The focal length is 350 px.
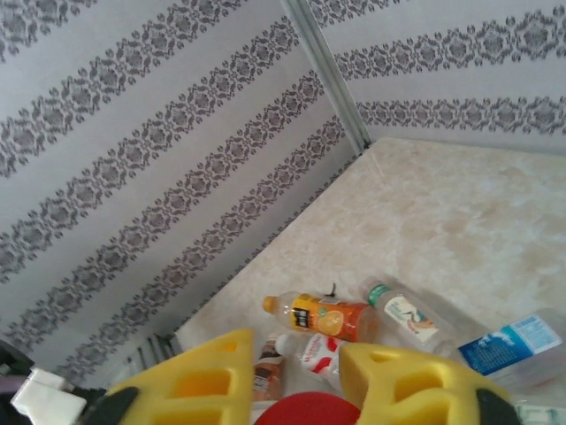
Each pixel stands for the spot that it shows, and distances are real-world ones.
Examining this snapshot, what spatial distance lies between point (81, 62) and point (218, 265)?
502 millimetres

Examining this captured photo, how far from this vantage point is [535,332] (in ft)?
1.179

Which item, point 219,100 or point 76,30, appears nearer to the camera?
point 76,30

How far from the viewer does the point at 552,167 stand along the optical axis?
564 mm

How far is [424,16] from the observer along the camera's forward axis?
1.937 ft

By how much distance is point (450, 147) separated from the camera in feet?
2.415

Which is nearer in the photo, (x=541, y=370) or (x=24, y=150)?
(x=541, y=370)

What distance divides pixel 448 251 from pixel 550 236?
0.134 metres

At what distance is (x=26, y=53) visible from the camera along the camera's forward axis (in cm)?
56.7

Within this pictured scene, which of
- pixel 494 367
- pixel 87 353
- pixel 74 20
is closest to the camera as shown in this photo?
pixel 494 367

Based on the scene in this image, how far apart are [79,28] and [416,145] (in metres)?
0.713

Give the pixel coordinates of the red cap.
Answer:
[305, 409]

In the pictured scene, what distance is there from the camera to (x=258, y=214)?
876 millimetres

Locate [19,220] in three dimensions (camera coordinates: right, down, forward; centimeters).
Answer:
(-47.5, 0.7, 62.0)

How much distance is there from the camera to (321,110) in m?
0.892

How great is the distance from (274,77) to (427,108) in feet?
1.132

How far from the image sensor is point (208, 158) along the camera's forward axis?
2.530ft

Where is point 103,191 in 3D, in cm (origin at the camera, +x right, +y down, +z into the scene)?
(-35.2, -4.8, 67.9)
